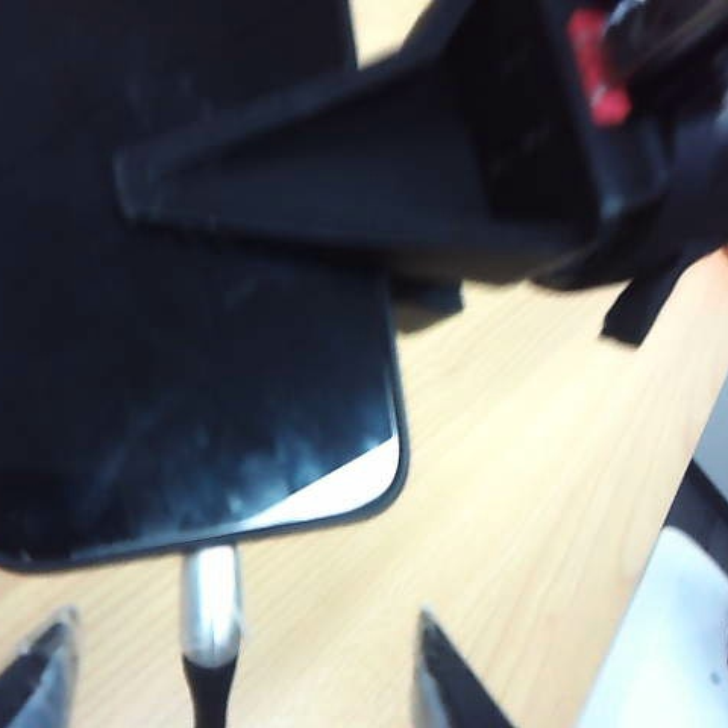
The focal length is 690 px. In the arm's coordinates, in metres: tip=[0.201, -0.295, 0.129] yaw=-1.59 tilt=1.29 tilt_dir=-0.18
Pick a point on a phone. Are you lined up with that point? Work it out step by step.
Phone: pixel (161, 390)
Going straight down, the gripper lands at: (175, 689)
Gap right in the picture ≈ -0.018 m
Gap up in the picture ≈ 0.039 m
Picture right, in the arm's axes = (cos(yaw), sin(yaw)) = (cos(-1.59), sin(-1.59)) = (-0.019, -1.000)
Picture up, in the arm's axes = (-sin(yaw), cos(yaw)) = (1.000, -0.019)
Move = gap right × picture right + gap up × picture up = -0.018 × (-0.019, -1.000) + 0.039 × (1.000, -0.019) = (0.039, 0.017) m
Goal = tip + move = (0.201, -0.295) + (0.039, 0.017) = (0.240, -0.278) m
Length of the move = √(0.039² + 0.017²) = 0.043 m
Lined up (within 0.02 m)? 0.043 ≥ 0.02, so no
